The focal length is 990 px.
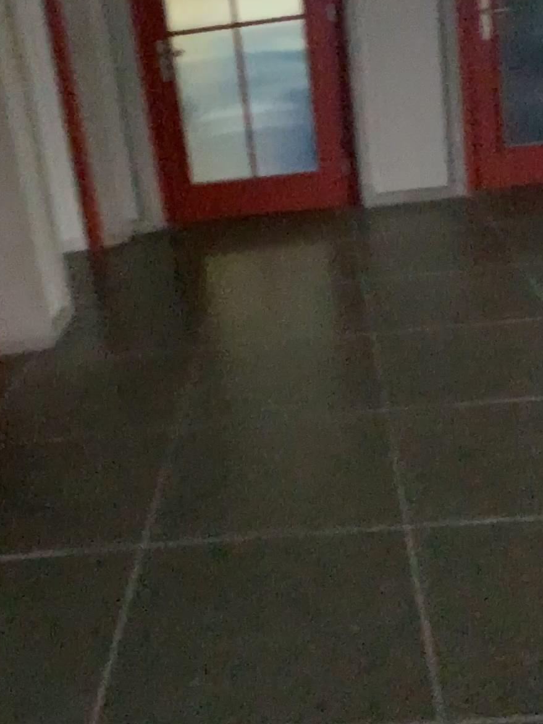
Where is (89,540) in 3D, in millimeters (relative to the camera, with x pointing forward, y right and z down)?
(2696, -485, 471)

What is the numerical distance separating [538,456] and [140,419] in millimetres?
1297

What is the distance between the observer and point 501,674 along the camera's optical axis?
2.07m

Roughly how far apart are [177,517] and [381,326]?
55.5 inches

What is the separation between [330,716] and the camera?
202 centimetres

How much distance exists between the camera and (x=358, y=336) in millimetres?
3803

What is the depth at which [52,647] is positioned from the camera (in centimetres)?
230

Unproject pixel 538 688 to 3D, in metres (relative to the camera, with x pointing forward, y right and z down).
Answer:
(2.02, 0.52, 0.63)

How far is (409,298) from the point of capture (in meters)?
4.10

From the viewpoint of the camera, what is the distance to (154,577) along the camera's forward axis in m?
2.50

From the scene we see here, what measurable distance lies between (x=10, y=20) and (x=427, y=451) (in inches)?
101

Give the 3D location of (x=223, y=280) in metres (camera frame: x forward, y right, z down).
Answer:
(4.62, -0.22, -0.38)

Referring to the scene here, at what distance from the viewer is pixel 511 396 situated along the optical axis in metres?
3.20

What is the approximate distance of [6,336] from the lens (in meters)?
4.07

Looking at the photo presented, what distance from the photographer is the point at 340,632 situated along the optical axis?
224cm
